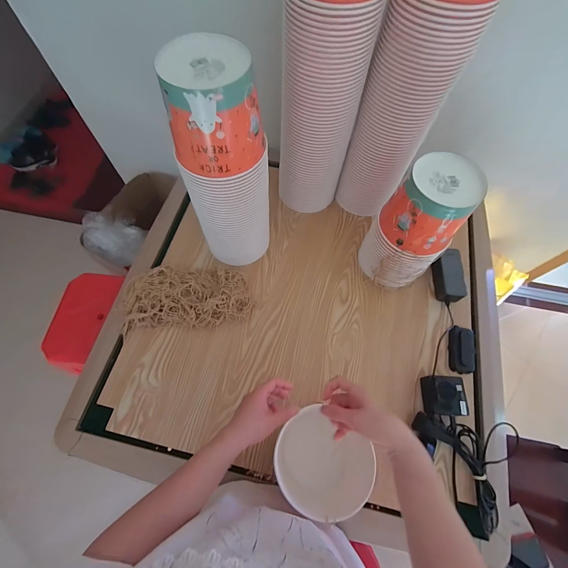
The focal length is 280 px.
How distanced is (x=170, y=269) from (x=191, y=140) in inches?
13.53

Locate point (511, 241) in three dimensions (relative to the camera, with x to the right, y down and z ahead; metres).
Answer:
(0.936, -0.173, 1.176)

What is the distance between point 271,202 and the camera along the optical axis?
2.734 feet

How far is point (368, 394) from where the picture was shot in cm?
62.4

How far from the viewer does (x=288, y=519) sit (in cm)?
38.9

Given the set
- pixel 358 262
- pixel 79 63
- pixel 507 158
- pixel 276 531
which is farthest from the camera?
pixel 507 158

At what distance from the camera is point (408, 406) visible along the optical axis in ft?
2.008

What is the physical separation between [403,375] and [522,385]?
1.292 metres

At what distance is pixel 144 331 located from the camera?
0.663 metres

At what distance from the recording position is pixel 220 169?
45.9 cm

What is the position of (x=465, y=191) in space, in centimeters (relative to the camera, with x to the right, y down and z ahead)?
(31.9, -16.1, 50.3)

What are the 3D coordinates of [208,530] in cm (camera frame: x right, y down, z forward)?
(-9.2, 30.2, 33.9)

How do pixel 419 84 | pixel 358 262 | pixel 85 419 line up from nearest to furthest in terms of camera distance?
pixel 419 84, pixel 85 419, pixel 358 262

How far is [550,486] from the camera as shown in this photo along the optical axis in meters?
0.864

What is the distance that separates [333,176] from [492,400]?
63.7 cm

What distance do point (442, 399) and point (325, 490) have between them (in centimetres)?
29.1

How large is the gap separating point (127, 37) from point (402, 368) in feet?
4.300

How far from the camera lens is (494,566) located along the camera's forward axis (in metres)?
0.507

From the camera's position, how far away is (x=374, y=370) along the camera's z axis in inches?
25.35

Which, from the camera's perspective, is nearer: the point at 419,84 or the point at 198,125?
the point at 198,125

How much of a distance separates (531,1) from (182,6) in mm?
1107

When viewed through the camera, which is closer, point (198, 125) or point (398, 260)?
point (198, 125)
